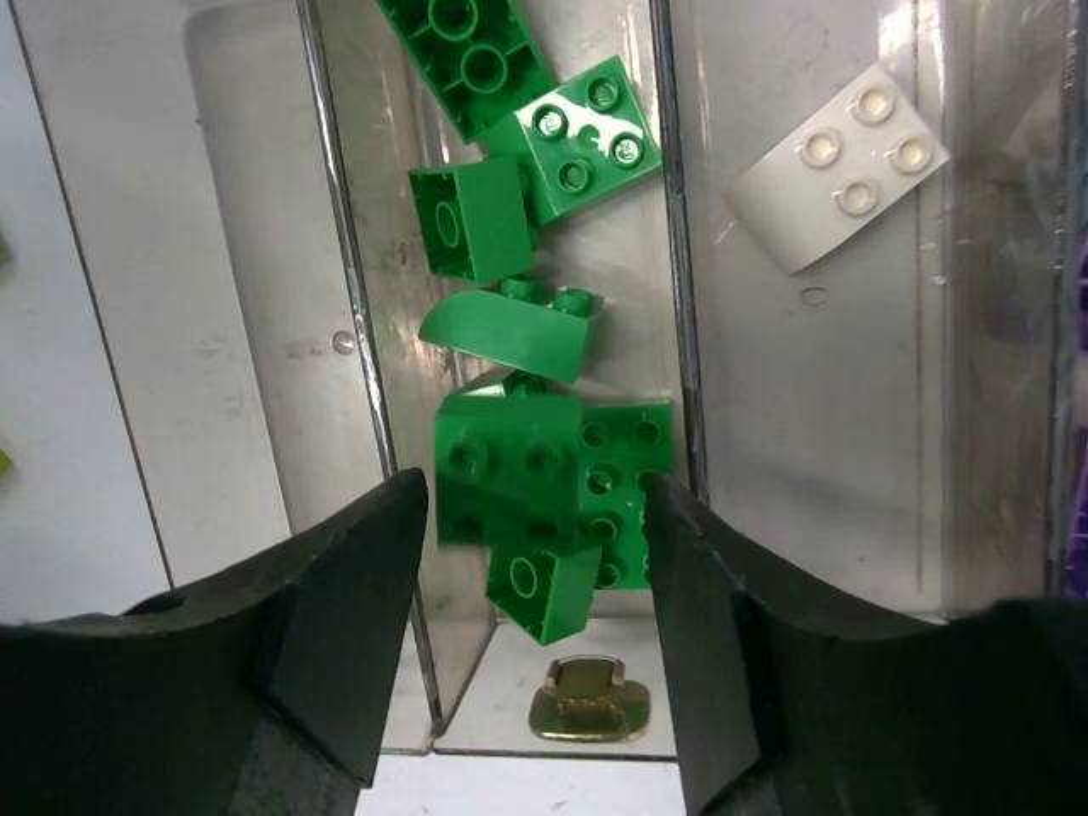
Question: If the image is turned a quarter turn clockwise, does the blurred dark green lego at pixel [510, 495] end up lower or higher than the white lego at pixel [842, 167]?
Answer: higher

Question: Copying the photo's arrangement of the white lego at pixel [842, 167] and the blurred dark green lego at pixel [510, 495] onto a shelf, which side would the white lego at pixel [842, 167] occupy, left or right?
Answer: right

